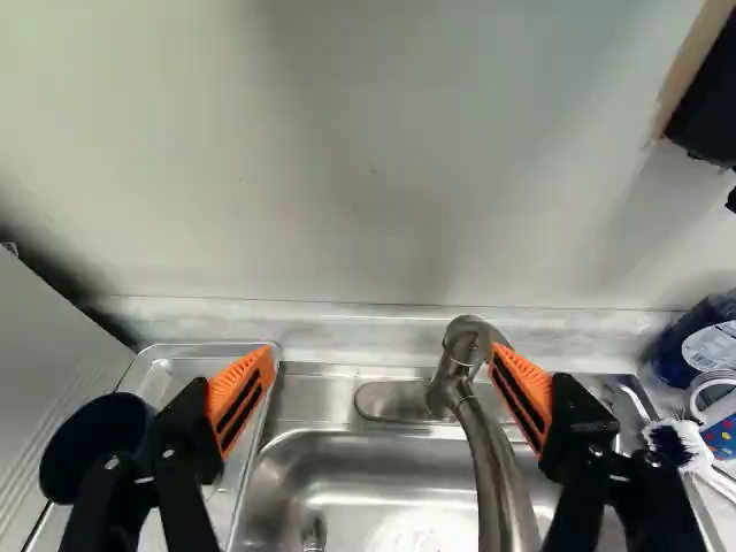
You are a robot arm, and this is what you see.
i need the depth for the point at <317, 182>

277mm

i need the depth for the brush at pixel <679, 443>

326mm

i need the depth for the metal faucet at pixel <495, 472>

183mm

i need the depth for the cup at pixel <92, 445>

253mm

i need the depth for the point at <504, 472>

182mm

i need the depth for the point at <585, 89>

210mm

